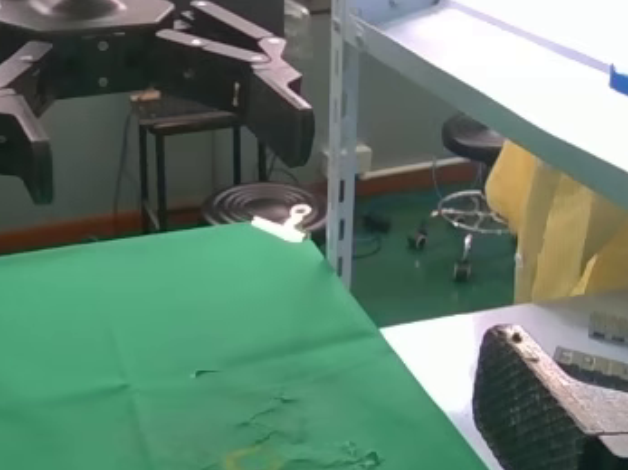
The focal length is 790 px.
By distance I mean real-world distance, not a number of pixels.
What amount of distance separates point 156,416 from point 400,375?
0.735 feet

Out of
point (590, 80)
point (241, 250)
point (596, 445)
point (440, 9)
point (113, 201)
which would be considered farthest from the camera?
point (113, 201)

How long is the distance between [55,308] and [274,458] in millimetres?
314

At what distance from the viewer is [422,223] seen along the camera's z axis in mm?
2945

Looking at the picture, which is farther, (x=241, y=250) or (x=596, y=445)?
(x=241, y=250)

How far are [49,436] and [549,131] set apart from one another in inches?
17.41

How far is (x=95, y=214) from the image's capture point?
2.722 meters

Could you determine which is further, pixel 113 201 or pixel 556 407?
pixel 113 201

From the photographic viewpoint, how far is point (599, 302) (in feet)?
3.409

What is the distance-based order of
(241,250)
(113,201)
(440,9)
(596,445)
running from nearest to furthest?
(596,445) → (440,9) → (241,250) → (113,201)

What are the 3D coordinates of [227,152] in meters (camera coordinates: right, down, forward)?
(-0.312, -0.286, 2.786)

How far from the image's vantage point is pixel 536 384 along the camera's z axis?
134mm

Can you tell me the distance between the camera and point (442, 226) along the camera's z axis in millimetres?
2962

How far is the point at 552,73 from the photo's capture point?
23.63 inches

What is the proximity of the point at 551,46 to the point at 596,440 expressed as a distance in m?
0.563

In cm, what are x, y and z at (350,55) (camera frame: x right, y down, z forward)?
(3.0, -16.7, 76.9)

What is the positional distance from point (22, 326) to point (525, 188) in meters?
0.657

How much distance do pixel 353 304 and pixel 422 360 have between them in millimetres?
137

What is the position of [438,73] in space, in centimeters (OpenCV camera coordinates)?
(8.8, -11.8, 61.5)

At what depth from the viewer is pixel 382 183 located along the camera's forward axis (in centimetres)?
313.3

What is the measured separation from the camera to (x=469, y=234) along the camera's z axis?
277.7cm

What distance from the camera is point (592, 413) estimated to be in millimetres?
124
